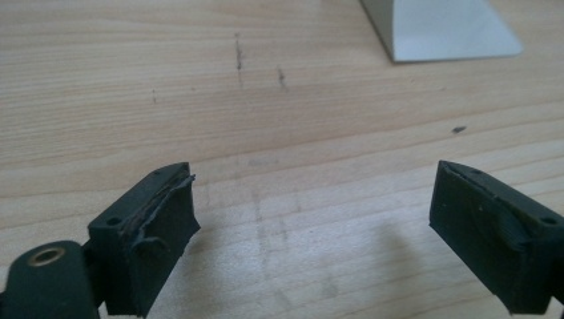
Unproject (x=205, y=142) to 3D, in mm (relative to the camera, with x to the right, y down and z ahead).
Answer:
(-35, -8, 133)

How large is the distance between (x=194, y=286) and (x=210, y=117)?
7.5 centimetres

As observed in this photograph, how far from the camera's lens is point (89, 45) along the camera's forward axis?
0.16 metres

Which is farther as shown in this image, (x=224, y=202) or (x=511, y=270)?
(x=224, y=202)

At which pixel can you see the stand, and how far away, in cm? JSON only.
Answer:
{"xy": [443, 29], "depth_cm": 17.7}

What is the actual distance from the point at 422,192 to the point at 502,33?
5.16 inches

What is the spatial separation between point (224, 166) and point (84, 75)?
9.4cm

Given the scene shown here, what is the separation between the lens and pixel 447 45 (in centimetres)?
17.0

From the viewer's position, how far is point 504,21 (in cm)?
18.5

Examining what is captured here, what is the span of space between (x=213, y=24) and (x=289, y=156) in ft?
0.33

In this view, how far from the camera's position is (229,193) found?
0.12m

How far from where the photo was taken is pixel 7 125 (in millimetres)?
133

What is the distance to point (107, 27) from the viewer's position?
0.17 metres

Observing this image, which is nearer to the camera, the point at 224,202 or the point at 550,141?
the point at 224,202

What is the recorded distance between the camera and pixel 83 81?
0.15 m

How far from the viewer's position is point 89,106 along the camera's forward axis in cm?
14.0

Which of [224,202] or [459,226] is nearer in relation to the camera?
[459,226]

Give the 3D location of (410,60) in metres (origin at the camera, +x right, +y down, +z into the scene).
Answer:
(0.073, -0.056, 0.163)
